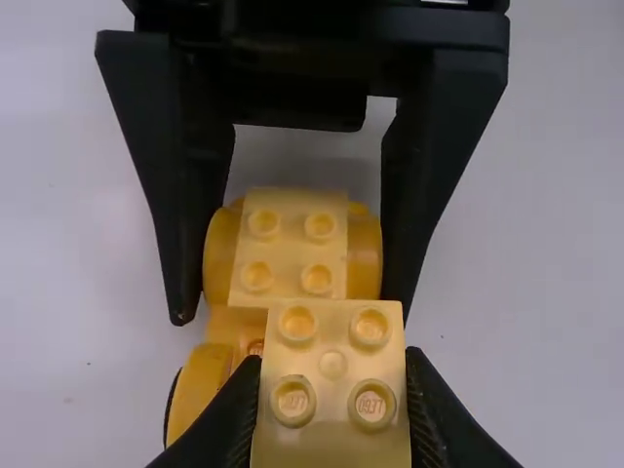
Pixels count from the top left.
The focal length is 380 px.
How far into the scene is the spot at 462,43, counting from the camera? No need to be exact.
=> 9cm
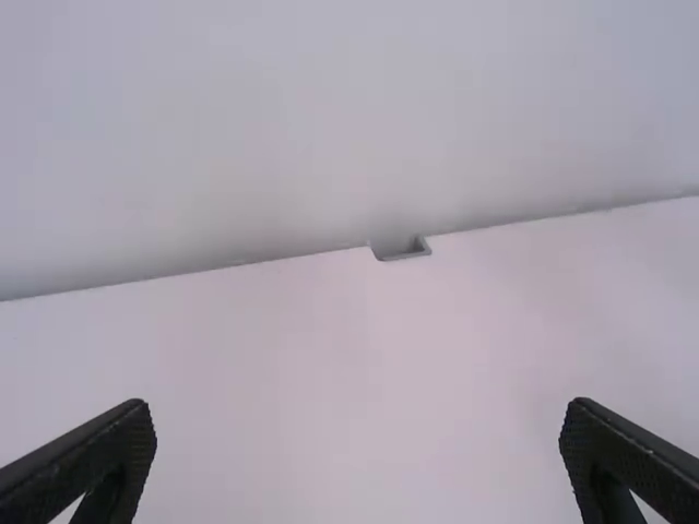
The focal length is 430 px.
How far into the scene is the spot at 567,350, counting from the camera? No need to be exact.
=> 39cm
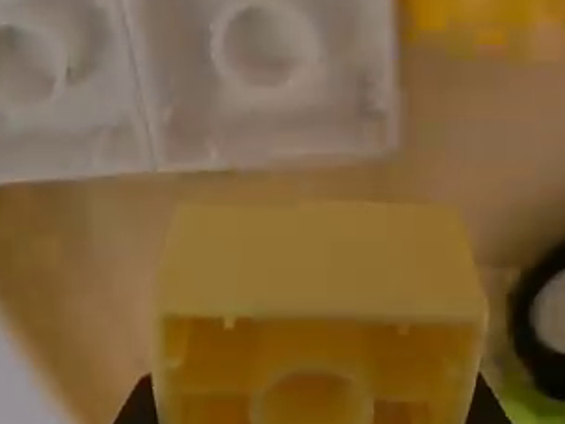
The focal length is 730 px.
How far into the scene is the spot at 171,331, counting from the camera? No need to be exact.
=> 7cm
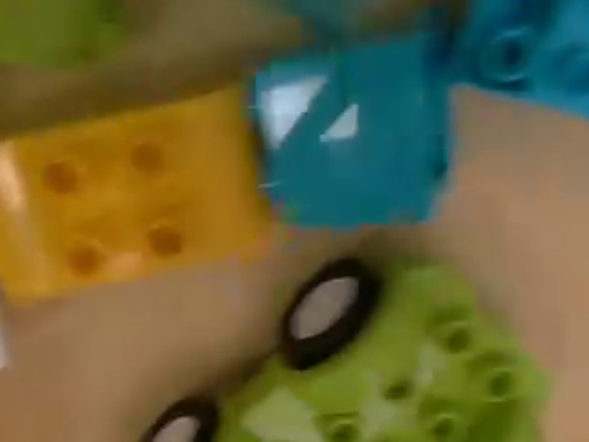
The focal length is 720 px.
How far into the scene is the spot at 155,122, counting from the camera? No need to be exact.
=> 14cm
